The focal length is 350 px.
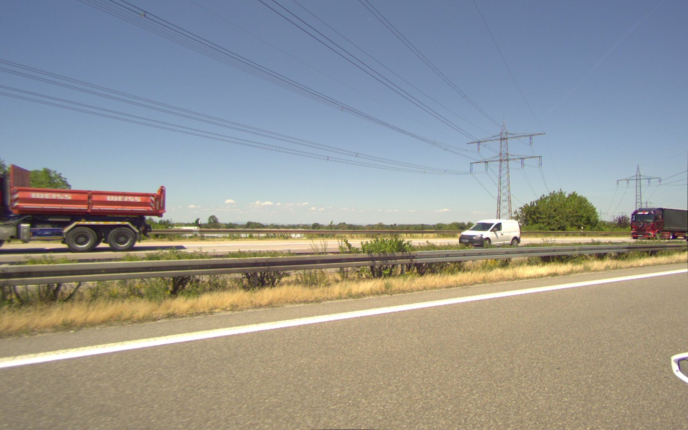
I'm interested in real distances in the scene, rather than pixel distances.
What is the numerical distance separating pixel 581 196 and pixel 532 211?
10.9 m

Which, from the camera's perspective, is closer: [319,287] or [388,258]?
[319,287]

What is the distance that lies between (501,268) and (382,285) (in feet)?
14.5

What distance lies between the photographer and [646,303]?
6738mm

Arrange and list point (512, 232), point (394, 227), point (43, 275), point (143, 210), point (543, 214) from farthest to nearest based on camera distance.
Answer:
point (543, 214) → point (394, 227) → point (512, 232) → point (143, 210) → point (43, 275)

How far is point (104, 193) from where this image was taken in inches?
609

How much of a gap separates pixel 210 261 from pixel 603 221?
70053mm

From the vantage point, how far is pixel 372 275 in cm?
894

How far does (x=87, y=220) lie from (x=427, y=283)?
15043 millimetres

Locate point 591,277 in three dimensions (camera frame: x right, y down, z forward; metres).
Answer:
(6.78, 1.59, 9.75)

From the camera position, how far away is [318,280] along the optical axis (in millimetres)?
7983

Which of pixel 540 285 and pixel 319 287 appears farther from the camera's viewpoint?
pixel 540 285

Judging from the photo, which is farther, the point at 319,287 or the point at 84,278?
the point at 319,287

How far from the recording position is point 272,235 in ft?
87.3

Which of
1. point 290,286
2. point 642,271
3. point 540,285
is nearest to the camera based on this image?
point 290,286

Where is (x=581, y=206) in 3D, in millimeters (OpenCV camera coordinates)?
(36754, -1581, 55233)

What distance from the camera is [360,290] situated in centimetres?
760

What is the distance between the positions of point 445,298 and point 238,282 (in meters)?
4.23

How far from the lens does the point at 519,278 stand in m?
9.23

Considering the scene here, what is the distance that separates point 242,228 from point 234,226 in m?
0.55

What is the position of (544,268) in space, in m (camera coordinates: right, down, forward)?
(6.18, 1.52, 11.00)

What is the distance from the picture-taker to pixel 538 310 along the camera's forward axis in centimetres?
602

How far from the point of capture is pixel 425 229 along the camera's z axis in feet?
112
